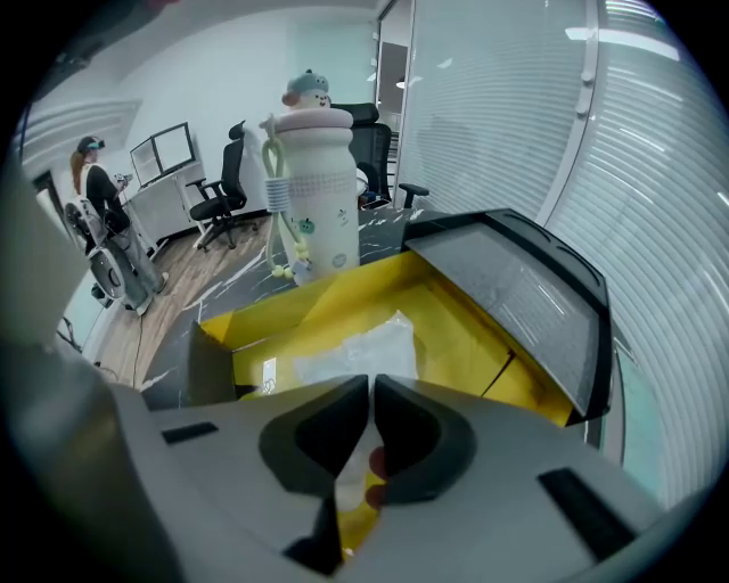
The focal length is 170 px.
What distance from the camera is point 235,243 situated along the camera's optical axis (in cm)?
159.6

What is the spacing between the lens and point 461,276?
131mm

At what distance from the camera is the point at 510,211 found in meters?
0.224

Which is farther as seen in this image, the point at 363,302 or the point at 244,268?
the point at 244,268

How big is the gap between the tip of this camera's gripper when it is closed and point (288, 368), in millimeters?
63

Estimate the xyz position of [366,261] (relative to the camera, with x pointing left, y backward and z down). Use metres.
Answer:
(0.003, -0.237, -0.039)

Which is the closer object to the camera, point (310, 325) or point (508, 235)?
point (310, 325)

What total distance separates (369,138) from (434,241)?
1.184 m

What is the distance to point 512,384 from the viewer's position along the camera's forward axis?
4.48 inches

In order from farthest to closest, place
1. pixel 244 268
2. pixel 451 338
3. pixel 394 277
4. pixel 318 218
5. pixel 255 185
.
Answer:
pixel 255 185 > pixel 244 268 > pixel 394 277 > pixel 451 338 > pixel 318 218

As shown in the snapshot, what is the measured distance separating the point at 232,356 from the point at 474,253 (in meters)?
0.253

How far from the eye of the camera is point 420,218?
13.91 inches

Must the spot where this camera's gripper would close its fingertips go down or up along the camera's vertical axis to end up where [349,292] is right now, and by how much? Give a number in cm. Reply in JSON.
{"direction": "up", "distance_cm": 5.0}

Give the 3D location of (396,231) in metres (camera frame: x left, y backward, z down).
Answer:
(-0.052, -0.301, -0.105)

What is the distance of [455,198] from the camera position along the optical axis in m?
0.678

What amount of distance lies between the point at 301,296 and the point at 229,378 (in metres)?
0.094

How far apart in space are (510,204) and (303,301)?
25.97 inches

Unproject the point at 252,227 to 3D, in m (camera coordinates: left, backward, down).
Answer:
(1.402, -1.777, -0.751)

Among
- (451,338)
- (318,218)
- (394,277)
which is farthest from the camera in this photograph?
(394,277)

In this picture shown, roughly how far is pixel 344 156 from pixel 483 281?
5.81 inches

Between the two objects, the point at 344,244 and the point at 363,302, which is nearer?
the point at 344,244

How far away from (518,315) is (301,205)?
184 millimetres

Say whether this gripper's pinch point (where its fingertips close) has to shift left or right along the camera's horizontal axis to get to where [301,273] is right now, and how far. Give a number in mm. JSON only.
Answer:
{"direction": "left", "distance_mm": 55}

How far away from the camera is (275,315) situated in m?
0.133

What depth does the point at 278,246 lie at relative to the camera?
0.256m

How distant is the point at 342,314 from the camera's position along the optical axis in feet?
0.539

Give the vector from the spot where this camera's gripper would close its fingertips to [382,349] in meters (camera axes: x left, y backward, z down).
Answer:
(-0.018, -0.022, -0.007)
